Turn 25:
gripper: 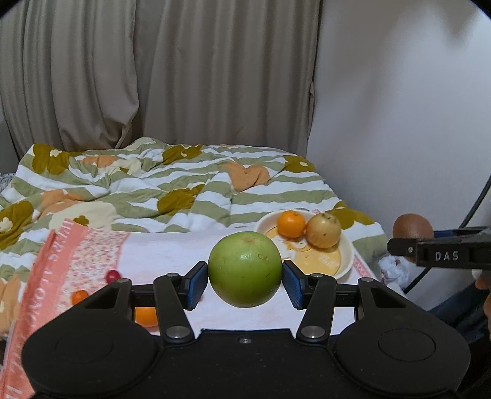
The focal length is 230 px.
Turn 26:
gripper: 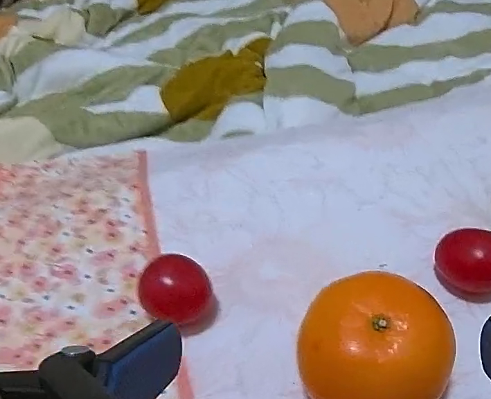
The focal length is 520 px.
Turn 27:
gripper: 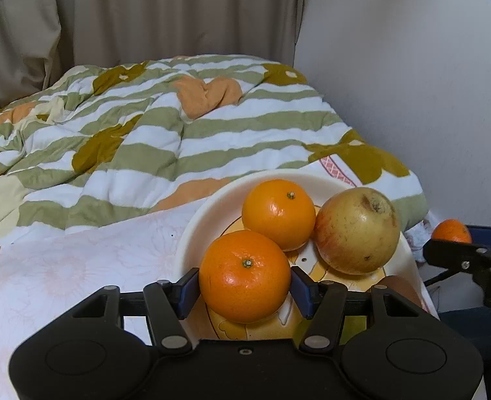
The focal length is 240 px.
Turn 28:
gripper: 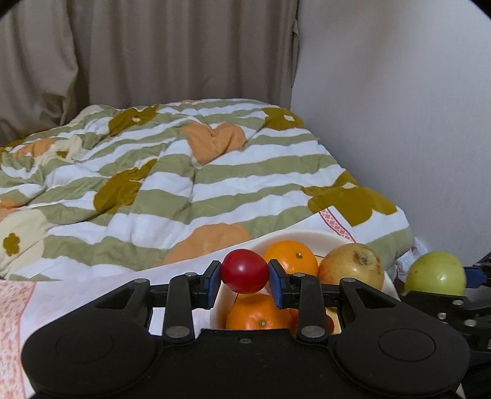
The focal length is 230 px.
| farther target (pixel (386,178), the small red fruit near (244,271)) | pixel (386,178) |
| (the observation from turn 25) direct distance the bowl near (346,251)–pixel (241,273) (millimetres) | 362 |
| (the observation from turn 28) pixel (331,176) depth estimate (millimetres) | 657 |
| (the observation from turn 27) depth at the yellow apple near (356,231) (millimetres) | 156 |
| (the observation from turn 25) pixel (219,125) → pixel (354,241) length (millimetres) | 1137 |
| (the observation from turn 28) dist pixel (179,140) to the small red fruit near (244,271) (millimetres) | 610 |
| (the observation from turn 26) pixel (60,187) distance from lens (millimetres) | 316 |
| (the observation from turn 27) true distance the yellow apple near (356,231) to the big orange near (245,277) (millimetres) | 87 |
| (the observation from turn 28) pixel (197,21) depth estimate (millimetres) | 787 |
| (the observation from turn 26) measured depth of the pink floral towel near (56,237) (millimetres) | 271 |
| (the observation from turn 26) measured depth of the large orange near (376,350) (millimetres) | 160 |
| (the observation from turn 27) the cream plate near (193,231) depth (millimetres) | 173 |
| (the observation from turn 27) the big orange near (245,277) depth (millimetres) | 121 |
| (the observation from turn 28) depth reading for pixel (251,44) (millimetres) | 984 |
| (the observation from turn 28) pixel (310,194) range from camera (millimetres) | 561 |
